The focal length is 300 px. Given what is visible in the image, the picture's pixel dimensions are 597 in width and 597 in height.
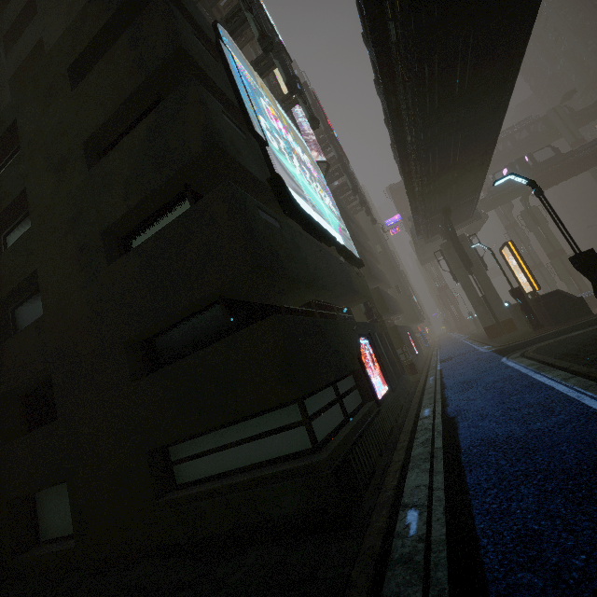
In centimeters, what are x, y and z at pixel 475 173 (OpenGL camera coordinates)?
(1207, 856, -2038)

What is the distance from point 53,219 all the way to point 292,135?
1059 centimetres

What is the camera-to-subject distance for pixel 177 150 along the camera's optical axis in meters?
6.84

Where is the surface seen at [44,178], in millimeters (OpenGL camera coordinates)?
(-7884, 3718, -9258)

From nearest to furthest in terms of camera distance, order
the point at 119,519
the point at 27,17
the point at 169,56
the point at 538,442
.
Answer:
the point at 538,442
the point at 119,519
the point at 169,56
the point at 27,17

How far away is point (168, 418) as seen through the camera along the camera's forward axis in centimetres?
622

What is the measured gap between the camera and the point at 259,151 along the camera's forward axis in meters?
9.20

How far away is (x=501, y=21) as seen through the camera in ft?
33.4

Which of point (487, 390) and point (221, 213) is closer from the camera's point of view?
point (221, 213)

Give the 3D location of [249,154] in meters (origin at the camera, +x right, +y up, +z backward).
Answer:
(-1.34, 3.94, -8.16)

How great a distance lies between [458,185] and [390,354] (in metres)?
14.9

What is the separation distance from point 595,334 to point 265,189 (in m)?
13.8

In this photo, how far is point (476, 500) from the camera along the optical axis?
4094mm

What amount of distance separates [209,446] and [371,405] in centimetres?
426

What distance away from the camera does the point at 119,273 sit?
7309 mm

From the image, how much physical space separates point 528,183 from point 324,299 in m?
9.13

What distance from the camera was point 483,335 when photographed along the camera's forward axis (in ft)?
105

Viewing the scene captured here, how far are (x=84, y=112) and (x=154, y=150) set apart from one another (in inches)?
141

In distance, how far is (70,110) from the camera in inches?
353

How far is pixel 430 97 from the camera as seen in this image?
40.5ft

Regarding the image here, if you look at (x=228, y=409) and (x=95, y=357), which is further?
(x=95, y=357)

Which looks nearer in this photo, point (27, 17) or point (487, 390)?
point (487, 390)

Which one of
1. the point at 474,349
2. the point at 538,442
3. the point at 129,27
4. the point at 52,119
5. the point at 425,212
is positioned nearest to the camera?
the point at 538,442
